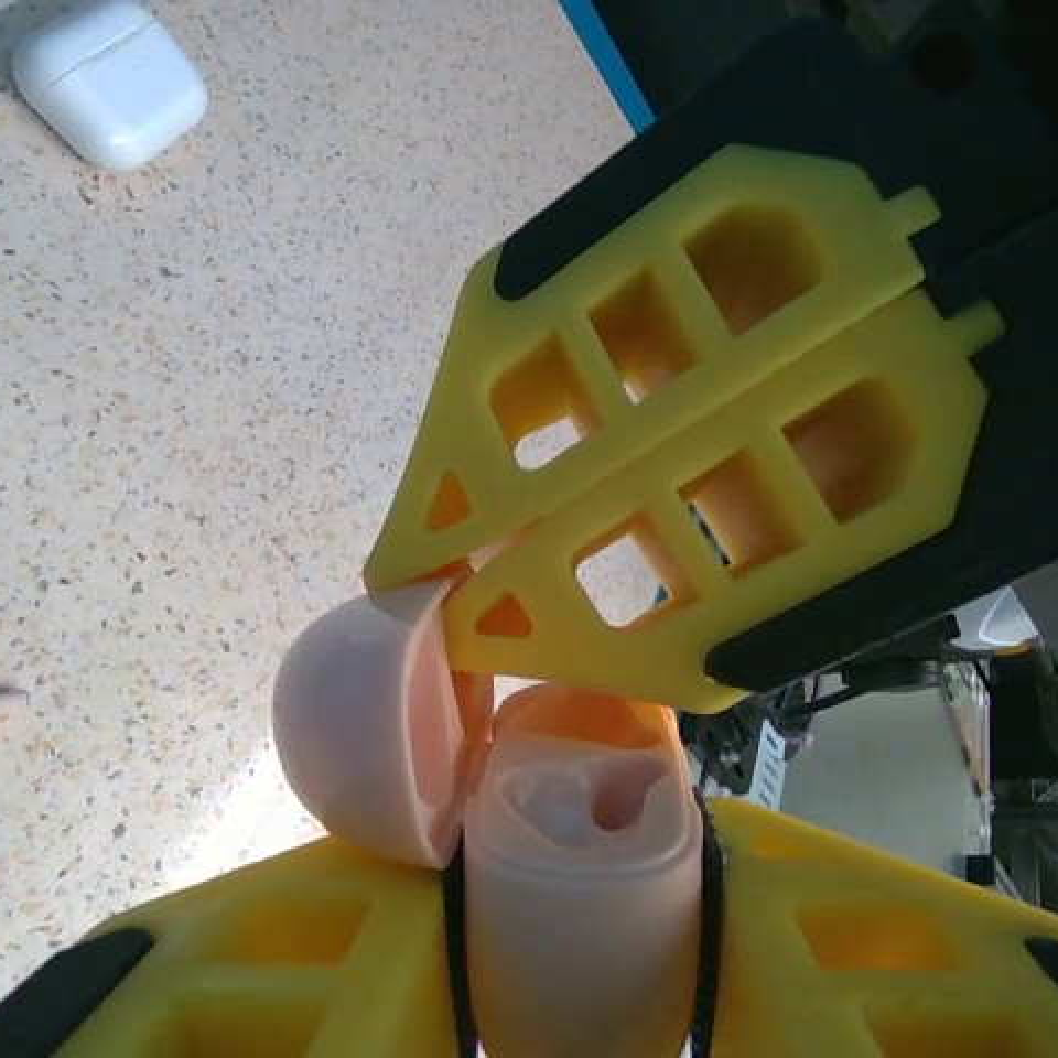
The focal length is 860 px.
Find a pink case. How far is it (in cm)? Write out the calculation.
Position in the image: (585, 847)
Edges: (466, 871), (702, 871)
Size in the image = 702 - 466 = 236 px
True size ≈ 1.9 cm
Depth = focal length × true size / size in the image = 860 × 1.9 / 236 = 6.9 cm
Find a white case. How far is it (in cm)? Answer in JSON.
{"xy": [113, 80], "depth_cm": 26.9}
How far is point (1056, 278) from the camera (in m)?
0.068
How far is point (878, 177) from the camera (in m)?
0.072
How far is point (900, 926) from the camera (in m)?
0.065
